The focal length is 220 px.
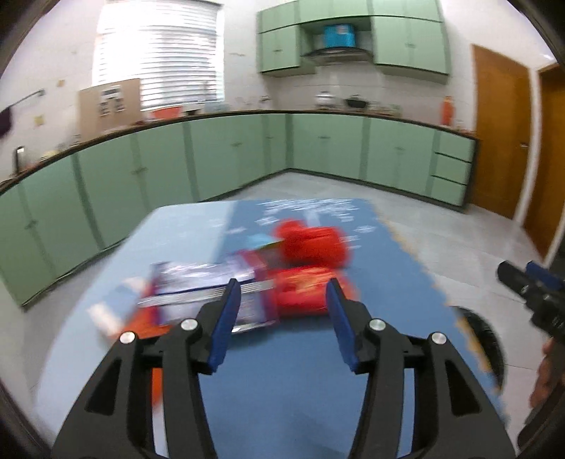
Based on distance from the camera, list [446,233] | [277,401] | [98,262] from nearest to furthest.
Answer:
[277,401]
[98,262]
[446,233]

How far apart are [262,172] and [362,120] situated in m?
1.20

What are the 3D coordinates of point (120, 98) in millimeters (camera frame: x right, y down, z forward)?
(-1196, -971, 1009)

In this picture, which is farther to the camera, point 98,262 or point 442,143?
point 442,143

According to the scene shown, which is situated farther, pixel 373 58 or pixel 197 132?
pixel 373 58

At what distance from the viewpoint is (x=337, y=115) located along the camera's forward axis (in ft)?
6.66

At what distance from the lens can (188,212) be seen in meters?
0.47

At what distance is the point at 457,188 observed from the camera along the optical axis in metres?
1.58

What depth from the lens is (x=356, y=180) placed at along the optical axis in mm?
2241

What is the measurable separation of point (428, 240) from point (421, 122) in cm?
116.9

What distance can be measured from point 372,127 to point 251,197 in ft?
4.54

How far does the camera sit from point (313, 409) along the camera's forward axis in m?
0.13

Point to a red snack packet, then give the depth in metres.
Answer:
(304, 288), 0.211 metres

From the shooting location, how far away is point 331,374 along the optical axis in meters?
0.16

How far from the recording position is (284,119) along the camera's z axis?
2317 mm

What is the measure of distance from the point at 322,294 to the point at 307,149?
2454mm

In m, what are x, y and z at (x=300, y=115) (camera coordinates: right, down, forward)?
(0.188, -1.349, 2.264)

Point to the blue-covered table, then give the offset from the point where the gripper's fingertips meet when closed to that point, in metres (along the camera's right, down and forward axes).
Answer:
[283,371], offset (-0.001, 0.093, 0.039)

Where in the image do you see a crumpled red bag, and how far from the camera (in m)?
[311, 243], 0.261 m

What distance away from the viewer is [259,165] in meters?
2.20
